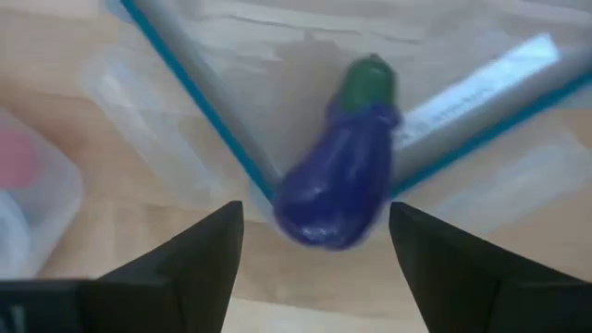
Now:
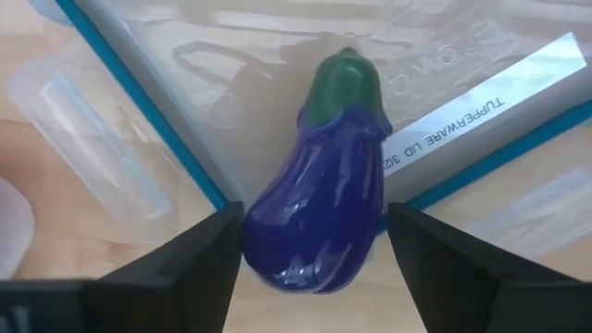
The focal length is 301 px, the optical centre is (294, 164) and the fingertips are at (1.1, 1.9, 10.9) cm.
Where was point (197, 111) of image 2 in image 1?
[237, 97]
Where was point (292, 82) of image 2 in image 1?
[318, 71]
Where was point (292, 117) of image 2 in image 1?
[318, 100]
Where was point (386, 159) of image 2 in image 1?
[398, 137]
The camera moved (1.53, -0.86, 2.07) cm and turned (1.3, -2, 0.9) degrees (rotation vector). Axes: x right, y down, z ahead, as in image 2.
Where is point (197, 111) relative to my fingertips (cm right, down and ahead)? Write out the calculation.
In image 1: (237, 97)
Lens distortion: small
Corrected for the turn = (237, 97) rotated by (-1.3, 2, -0.9) degrees = (247, 105)
Parallax in x = 247 - 197 = 50 px
Pixels from centre = 247 - 294 = -47 px
Depth = (focal length · move right - pixels from centre · move ahead) / parallax = (301 · 1.53 - (-47) · 2.07) / 50 = (460.53 - (-97.29)) / 50 = 557.82 / 50 = 11.2 cm
Right of the camera = (x - centre x) · depth / focal length = (197 - 294) · 11.2 / 301 = -3.6 cm
Down from the camera = (y - centre y) · depth / focal length = (111 - 164) · 11.2 / 301 = -2.0 cm
From the fingertips = (right, down, depth) - fingertips = (-3.6, -2.0, 11.2) - (1.1, 1.9, 10.9) = (-4.7, -3.9, 0.3) cm
Between the fingers? no
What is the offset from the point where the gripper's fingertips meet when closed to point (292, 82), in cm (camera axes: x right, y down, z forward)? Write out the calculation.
In image 1: (318, 71)
Lens distortion: small
Corrected for the turn = (318, 71) rotated by (-1.3, 2, -0.9) degrees = (327, 78)
Parallax in x = 327 - 292 = 35 px
Pixels from centre = 327 - 294 = 33 px
Depth = (focal length · move right - pixels from centre · move ahead) / parallax = (301 · 1.53 - 33 · 2.07) / 35 = (460.53 - 68.31) / 35 = 392.22 / 35 = 11.2 cm
Right of the camera = (x - centre x) · depth / focal length = (292 - 294) · 11.2 / 301 = -0.1 cm
Down from the camera = (y - centre y) · depth / focal length = (82 - 164) · 11.2 / 301 = -3.1 cm
From the fingertips = (right, down, depth) - fingertips = (-0.1, -3.1, 11.2) - (1.1, 1.9, 10.9) = (-1.2, -5.0, 0.3) cm
Between the fingers? no
